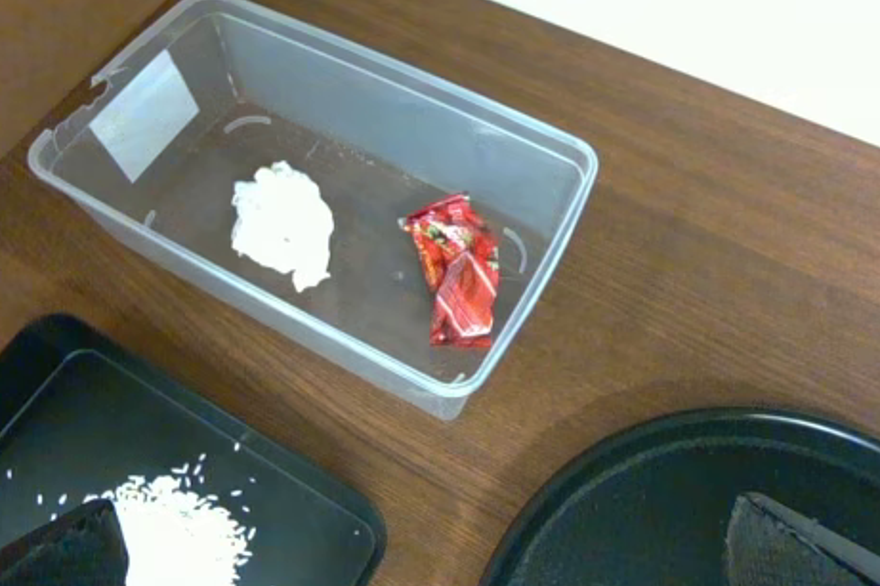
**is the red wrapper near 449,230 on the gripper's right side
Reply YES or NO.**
YES.

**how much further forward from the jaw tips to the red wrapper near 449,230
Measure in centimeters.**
34.0 cm.

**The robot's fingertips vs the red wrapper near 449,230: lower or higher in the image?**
Lower.

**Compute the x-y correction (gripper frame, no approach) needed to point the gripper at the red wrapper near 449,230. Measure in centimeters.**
Right: 1.2 cm, then down: 6.7 cm.

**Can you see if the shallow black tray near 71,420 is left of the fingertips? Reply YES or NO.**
YES.

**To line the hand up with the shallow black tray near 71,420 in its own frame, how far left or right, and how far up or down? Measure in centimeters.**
Left: 23.4 cm, then down: 16.8 cm.

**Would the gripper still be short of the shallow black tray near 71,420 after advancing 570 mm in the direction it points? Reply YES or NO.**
NO.

